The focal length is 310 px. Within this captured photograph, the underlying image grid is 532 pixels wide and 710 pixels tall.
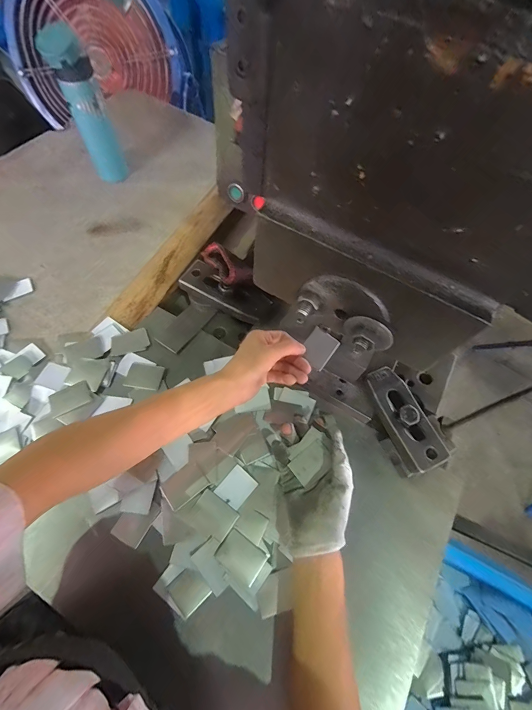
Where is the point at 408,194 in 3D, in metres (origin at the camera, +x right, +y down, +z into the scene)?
(0.074, -0.083, 0.162)

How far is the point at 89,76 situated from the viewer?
1.704 ft

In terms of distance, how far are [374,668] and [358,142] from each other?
467mm

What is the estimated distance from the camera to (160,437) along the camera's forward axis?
0.301 meters

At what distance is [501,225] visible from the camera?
0.152m

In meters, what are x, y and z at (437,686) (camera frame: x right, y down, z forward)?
(0.258, 0.499, 0.470)

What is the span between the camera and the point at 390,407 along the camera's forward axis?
1.306 feet

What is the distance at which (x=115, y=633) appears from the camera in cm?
35.1

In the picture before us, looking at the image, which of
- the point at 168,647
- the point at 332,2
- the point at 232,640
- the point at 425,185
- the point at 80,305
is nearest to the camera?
the point at 332,2

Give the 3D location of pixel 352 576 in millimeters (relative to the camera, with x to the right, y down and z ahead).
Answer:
(102, 261, 368)

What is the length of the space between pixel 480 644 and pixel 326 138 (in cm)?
71.8

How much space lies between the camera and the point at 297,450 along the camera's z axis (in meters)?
0.369

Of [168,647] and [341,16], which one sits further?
[168,647]

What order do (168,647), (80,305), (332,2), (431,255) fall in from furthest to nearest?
(80,305)
(168,647)
(431,255)
(332,2)

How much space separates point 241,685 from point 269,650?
56mm

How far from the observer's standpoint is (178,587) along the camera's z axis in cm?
32.9

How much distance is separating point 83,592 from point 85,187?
71.9 cm

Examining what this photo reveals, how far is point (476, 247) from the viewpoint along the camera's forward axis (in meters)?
0.166

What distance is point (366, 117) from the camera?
146 millimetres

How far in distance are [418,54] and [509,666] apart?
749 mm

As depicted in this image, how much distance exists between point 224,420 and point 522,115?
1.211 ft

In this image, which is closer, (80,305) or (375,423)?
(375,423)

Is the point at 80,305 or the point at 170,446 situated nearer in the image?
the point at 170,446
